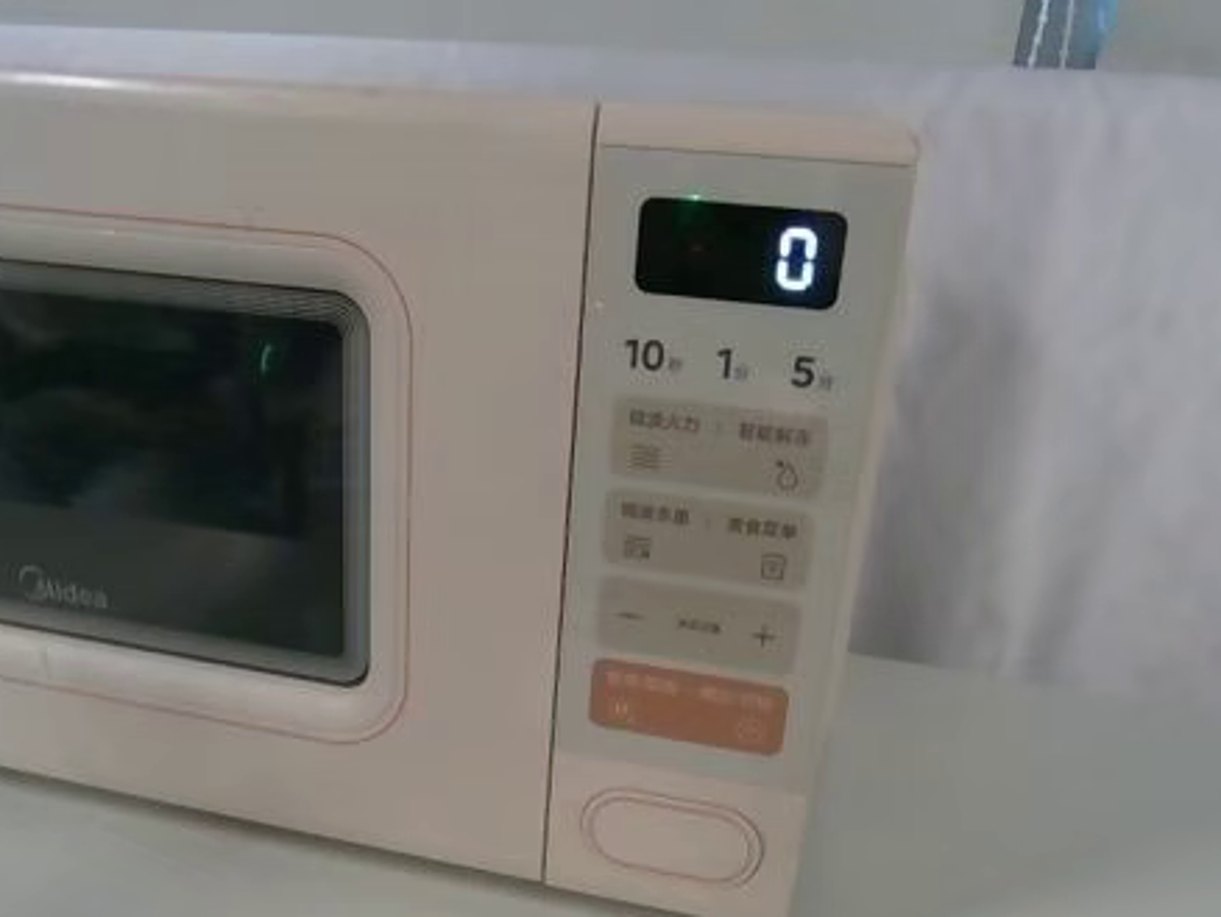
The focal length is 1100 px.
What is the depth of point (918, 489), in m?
0.652
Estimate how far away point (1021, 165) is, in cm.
58.6
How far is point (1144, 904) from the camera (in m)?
0.401
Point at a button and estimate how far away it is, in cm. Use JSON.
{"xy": [673, 831], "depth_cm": 34.5}
